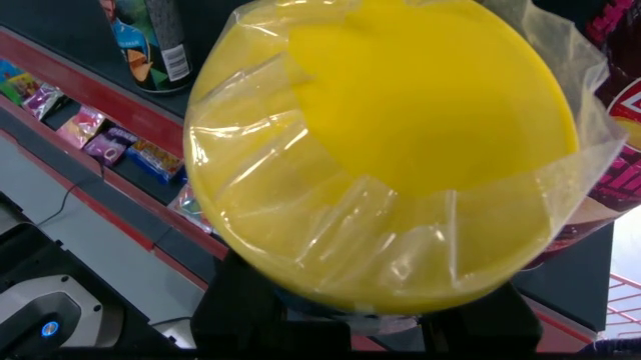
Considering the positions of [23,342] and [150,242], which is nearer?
[23,342]

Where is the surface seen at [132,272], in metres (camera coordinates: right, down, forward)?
(-0.650, 0.319, 1.133)

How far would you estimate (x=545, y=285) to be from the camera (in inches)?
9.28

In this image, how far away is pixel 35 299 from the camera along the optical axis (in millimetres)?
358

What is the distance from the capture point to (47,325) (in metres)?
0.35

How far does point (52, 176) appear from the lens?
1.30 m

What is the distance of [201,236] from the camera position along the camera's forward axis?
72.1 centimetres

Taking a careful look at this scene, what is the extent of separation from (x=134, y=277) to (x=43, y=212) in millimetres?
482

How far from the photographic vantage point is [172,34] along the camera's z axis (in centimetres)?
30.6

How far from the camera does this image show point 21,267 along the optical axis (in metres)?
0.39

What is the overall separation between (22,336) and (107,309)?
8.3 cm

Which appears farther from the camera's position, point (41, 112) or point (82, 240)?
point (82, 240)

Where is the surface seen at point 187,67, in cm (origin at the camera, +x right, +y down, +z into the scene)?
(-14.0, -12.0, 34.5)

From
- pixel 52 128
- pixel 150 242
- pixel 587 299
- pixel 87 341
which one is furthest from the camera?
pixel 150 242

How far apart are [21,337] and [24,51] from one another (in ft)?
1.16

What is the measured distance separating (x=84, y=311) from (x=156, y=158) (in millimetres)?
500

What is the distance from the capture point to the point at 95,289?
376 mm

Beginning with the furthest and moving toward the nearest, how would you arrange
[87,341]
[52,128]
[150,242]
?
[150,242]
[52,128]
[87,341]

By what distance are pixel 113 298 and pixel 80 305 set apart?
1.22 inches

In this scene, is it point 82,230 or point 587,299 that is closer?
point 587,299

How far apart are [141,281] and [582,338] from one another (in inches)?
47.81

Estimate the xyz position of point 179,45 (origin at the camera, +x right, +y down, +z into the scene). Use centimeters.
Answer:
(-13.7, -13.3, 31.9)

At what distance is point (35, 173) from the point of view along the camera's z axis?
131.3cm
